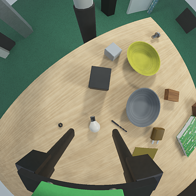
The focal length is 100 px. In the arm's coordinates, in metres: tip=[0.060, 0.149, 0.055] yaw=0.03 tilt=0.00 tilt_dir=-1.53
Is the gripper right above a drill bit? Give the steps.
Drill bit: at (118, 125)
Going straight down, the gripper lands at: (95, 117)
Gap right in the picture ≈ 0.067 m
Gap up in the picture ≈ -0.026 m
Picture right, in the arm's axes = (cos(yaw), sin(yaw)) = (cos(0.03), sin(0.03)) = (1.000, 0.030)
Picture up, in the arm's axes = (-sin(yaw), cos(yaw)) = (-0.030, 1.000)
Move = gap right × picture right + gap up × picture up = 0.067 × (1.000, 0.030) + (-0.026) × (-0.030, 1.000) = (0.068, -0.024) m
Target = tip + move = (0.060, 0.149) + (0.068, -0.024) = (0.128, 0.125) m
Distance to move = √(0.068² + (-0.024)²) = 0.072 m
Lined up (within 0.02 m)? 0.072 ≥ 0.02, so no
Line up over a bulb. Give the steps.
Bulb: at (94, 125)
Going straight down, the gripper lands at: (95, 117)
Gap right in the picture ≈ -0.003 m
Gap up in the picture ≈ -0.016 m
Picture right, in the arm's axes = (cos(yaw), sin(yaw)) = (cos(0.03), sin(0.03)) = (1.000, 0.030)
Picture up, in the arm's axes = (-sin(yaw), cos(yaw)) = (-0.030, 1.000)
Move = gap right × picture right + gap up × picture up = -0.003 × (1.000, 0.030) + (-0.016) × (-0.030, 1.000) = (-0.003, -0.016) m
Target = tip + move = (0.060, 0.149) + (-0.003, -0.016) = (0.057, 0.133) m
Distance to move = √((-0.003)² + (-0.016)²) = 0.016 m
Lined up already (within 0.02 m)? 0.016 < 0.02, so yes
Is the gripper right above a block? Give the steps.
Block: at (99, 78)
Going straight down, the gripper lands at: (95, 117)
Gap right in the picture ≈ 0.012 m
Gap up in the picture ≈ 0.104 m
Picture right, in the arm's axes = (cos(yaw), sin(yaw)) = (cos(0.03), sin(0.03)) = (1.000, 0.030)
Picture up, in the arm's axes = (-sin(yaw), cos(yaw)) = (-0.030, 1.000)
Move = gap right × picture right + gap up × picture up = 0.012 × (1.000, 0.030) + 0.104 × (-0.030, 1.000) = (0.009, 0.104) m
Target = tip + move = (0.060, 0.149) + (0.009, 0.104) = (0.069, 0.253) m
Distance to move = √(0.009² + 0.104²) = 0.104 m
Lined up (within 0.02 m)? 0.104 ≥ 0.02, so no
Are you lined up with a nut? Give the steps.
Nut: at (59, 125)
Going straight down, the gripper lands at: (95, 117)
Gap right in the picture ≈ -0.115 m
Gap up in the picture ≈ -0.029 m
Picture right, in the arm's axes = (cos(yaw), sin(yaw)) = (cos(0.03), sin(0.03)) = (1.000, 0.030)
Picture up, in the arm's axes = (-sin(yaw), cos(yaw)) = (-0.030, 1.000)
Move = gap right × picture right + gap up × picture up = -0.115 × (1.000, 0.030) + (-0.029) × (-0.030, 1.000) = (-0.114, -0.032) m
Target = tip + move = (0.060, 0.149) + (-0.114, -0.032) = (-0.054, 0.117) m
Distance to move = √((-0.114)² + (-0.032)²) = 0.118 m
Lined up (within 0.02 m)? 0.118 ≥ 0.02, so no
